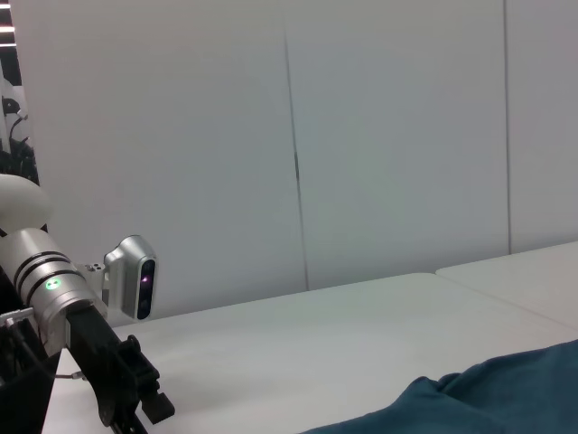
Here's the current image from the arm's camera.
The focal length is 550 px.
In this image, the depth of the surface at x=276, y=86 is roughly 88.0 centimeters.
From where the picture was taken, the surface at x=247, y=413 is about 52.2 centimeters away.
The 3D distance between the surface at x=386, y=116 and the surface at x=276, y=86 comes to 19.5 centimeters.
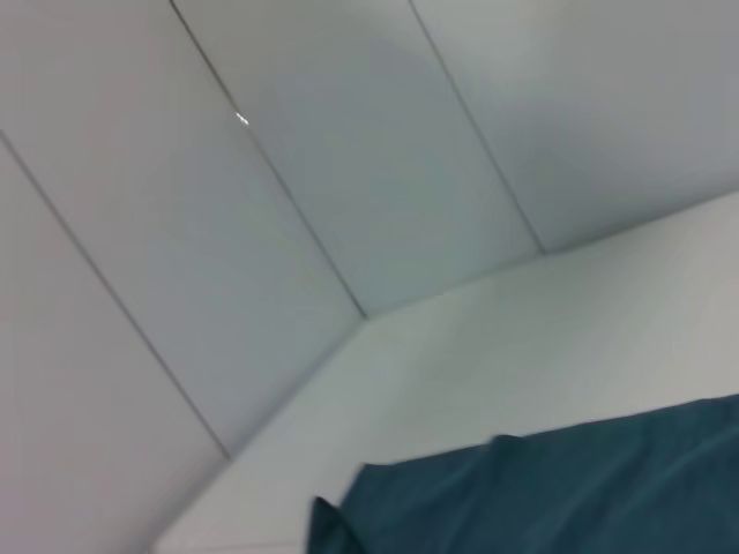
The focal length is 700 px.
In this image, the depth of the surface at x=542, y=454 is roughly 58.7 centimeters.
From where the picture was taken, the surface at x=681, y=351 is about 62.3 centimeters away.
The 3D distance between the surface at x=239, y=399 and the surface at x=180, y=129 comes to 43.4 centimeters.
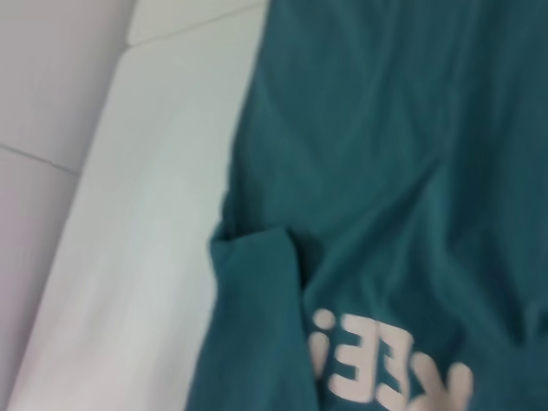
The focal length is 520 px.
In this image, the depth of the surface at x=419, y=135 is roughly 36.2 centimeters.
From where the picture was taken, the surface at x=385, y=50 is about 40.9 centimeters away.
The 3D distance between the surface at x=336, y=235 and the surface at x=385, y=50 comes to 14.9 centimeters.
